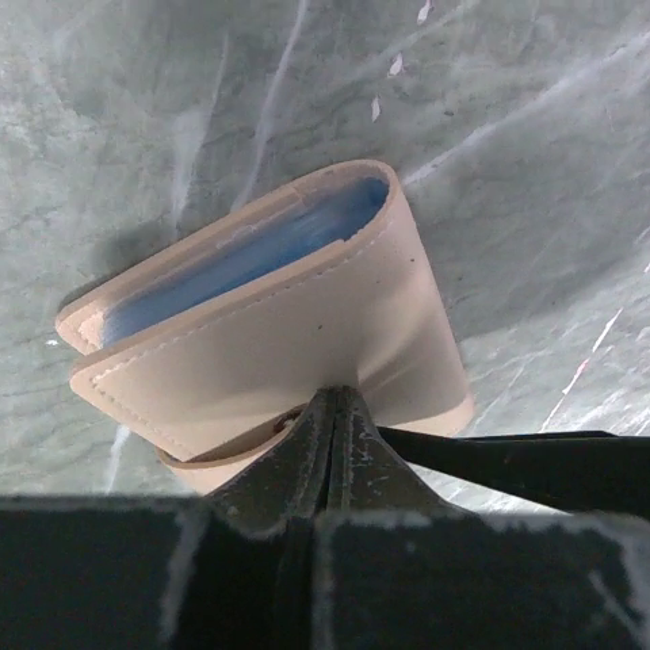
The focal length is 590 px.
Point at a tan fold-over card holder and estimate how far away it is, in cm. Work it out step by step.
Location: (335, 321)
Edges: (89, 401), (435, 286)
Size in pixels = √((435 − 89)² + (401 − 286)²) = 365 px
Physical size ≈ 7.8 cm
Distance = focal length × physical size / size in pixels = 590 × 7.8 / 365 = 12.6 cm
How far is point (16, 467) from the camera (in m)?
0.15
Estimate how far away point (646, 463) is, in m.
0.11
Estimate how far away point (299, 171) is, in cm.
12.0
